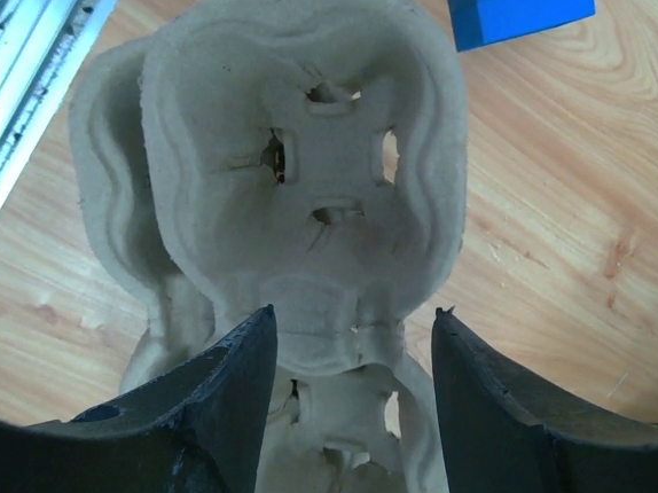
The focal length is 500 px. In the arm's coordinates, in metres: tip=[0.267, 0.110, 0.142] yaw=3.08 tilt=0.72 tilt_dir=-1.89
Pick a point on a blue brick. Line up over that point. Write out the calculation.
Blue brick: pixel (502, 9)
Going straight down, the gripper lands at: (343, 303)
Offset right in the picture ≈ 0.094 m
Offset up in the picture ≈ 0.120 m
Picture right, in the arm's axes = (cos(yaw), sin(yaw)) = (cos(3.08), sin(3.08)) = (-0.998, 0.062)
Picture up, in the arm's axes = (-sin(yaw), cos(yaw)) = (-0.062, -0.998)
Move = offset right × picture right + offset up × picture up = 0.094 × (-0.998, 0.062) + 0.120 × (-0.062, -0.998) = (-0.101, -0.114) m
Goal = tip + move = (0.267, 0.110) + (-0.101, -0.114) = (0.166, -0.004) m
Distance to move = √((-0.101)² + (-0.114)²) = 0.152 m
Lined up before the move (within 0.02 m)? 0.152 ≥ 0.02, so no
